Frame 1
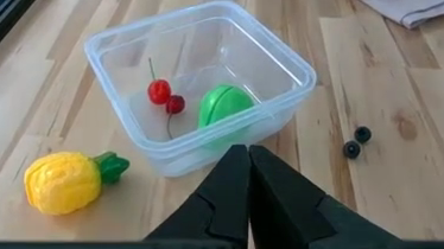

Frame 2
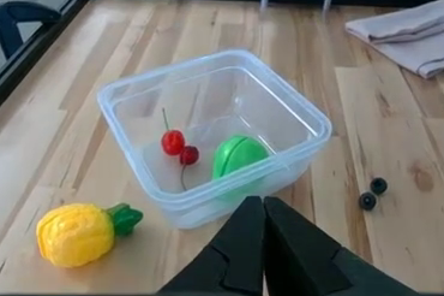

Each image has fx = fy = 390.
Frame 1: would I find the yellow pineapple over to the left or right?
left

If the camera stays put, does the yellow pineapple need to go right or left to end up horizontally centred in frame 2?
right

